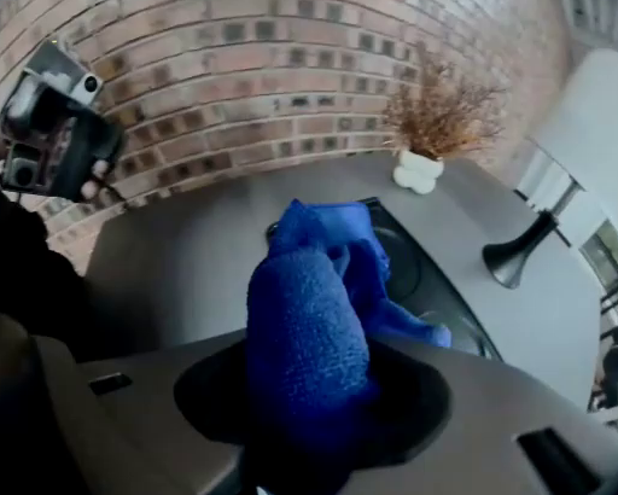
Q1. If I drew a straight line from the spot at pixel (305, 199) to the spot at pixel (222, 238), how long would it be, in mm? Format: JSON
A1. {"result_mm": 163}

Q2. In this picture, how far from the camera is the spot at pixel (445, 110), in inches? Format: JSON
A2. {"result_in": 8}

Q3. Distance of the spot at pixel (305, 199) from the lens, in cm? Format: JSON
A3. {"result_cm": 33}

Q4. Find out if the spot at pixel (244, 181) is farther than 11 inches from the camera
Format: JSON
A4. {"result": true}

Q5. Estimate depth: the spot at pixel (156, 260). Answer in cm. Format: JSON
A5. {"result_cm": 24}

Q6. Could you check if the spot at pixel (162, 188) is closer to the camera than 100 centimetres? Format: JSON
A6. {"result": true}

